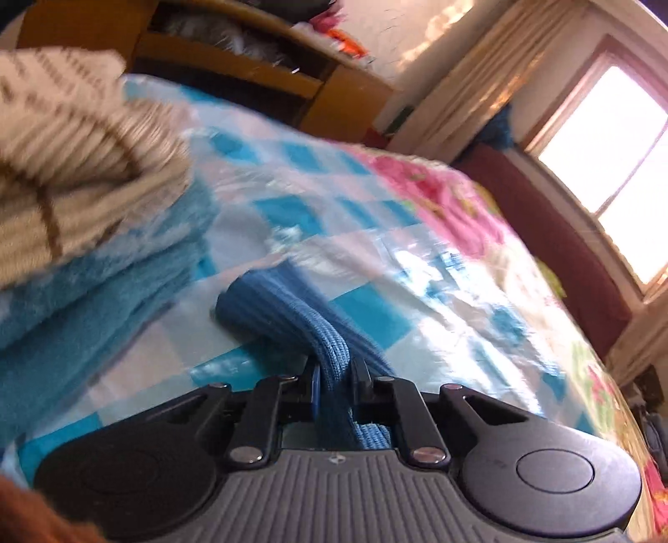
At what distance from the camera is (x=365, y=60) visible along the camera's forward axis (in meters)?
1.032

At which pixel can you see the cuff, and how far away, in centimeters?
[292, 309], 14.2 centimeters

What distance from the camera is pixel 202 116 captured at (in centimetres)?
26.8

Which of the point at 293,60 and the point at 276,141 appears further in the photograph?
the point at 293,60

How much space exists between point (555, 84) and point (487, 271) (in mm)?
2082

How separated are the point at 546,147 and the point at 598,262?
3.043ft

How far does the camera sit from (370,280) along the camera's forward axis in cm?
26.0

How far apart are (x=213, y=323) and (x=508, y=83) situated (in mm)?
2238

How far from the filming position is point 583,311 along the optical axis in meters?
1.475

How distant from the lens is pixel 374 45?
1.302m

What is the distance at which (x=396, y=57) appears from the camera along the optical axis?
1443 millimetres

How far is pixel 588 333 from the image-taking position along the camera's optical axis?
57.09 inches

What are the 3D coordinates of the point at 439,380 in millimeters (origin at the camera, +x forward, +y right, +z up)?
(218, 76, -66)

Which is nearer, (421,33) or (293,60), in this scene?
(293,60)

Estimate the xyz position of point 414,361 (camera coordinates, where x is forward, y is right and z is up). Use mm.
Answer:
(220, 56, -51)

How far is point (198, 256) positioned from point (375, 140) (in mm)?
1988

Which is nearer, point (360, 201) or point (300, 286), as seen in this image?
point (300, 286)

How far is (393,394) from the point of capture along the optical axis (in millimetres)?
92
